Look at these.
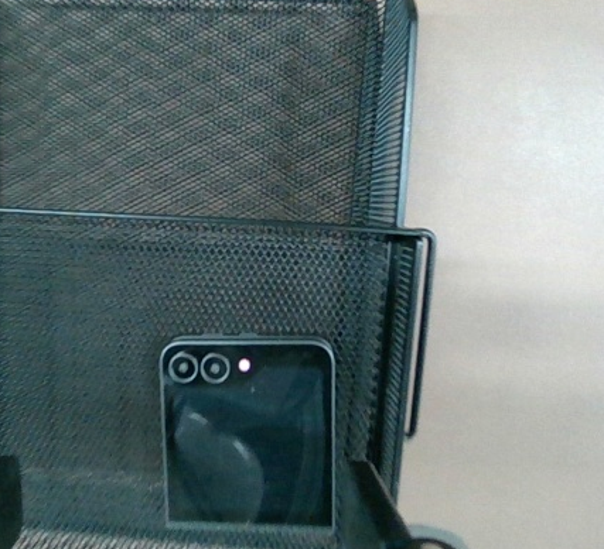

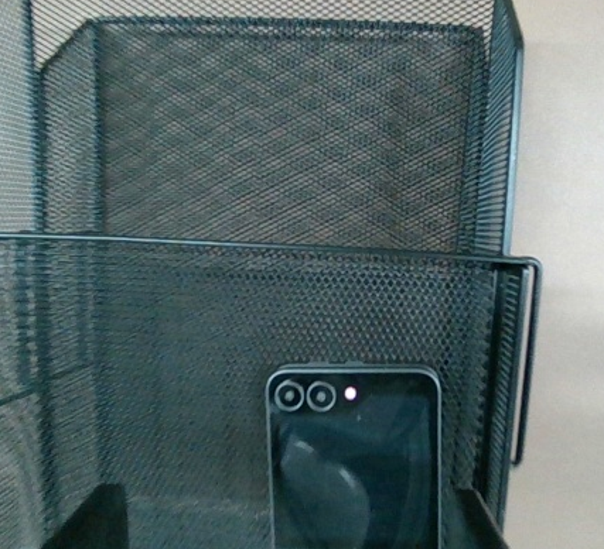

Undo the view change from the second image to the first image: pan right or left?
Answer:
left
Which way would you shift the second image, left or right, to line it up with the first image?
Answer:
left
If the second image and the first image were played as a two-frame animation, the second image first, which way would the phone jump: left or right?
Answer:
left
